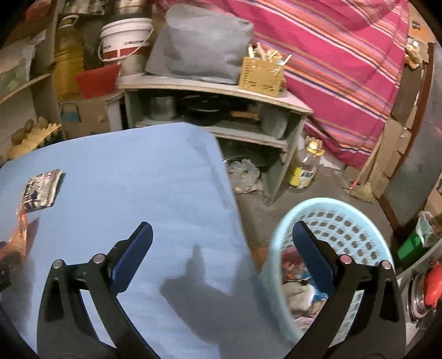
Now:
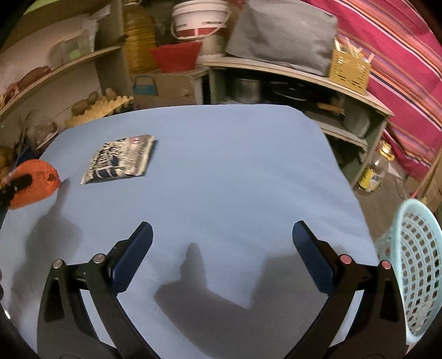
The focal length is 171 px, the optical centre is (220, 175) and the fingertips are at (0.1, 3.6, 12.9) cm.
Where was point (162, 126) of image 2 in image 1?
[69, 159]
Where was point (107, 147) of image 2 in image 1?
[31, 182]
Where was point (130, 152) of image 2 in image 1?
[44, 186]
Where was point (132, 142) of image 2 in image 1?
[46, 177]
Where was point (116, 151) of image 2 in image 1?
[36, 186]
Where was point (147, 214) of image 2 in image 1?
[60, 240]
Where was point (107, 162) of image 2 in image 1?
[29, 196]
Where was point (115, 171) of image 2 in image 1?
[34, 203]
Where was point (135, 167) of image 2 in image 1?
[46, 199]
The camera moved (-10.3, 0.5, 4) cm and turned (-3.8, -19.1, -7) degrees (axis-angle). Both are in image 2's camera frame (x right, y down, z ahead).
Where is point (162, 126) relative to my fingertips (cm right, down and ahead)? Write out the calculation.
Match in image 1: (69, 159)
Lens distortion: too large to triangulate
Depth by eye ≈ 30.4 cm
Right of the camera ≈ -11.2 cm
Down from the camera ≈ -9.4 cm
From the fingertips = (right, down, depth) − fingertips = (-11.2, -9.4, 30.4) − (0.1, 3.6, 12.9) = (-11.3, -13.0, 17.5) cm
If I closed now, would that point be between the fingertips? no
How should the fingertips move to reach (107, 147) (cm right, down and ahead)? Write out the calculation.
Match in image 1: (31, 182)
Lens distortion: too large to triangulate
Depth by eye ≈ 24.2 cm
Right of the camera ≈ -19.2 cm
Down from the camera ≈ -4.7 cm
From the fingertips = (right, down, depth) − fingertips = (-19.2, -4.7, 24.2) − (0.1, 3.6, 12.9) = (-19.3, -8.3, 11.3) cm
If I closed now, would that point be between the fingertips? no
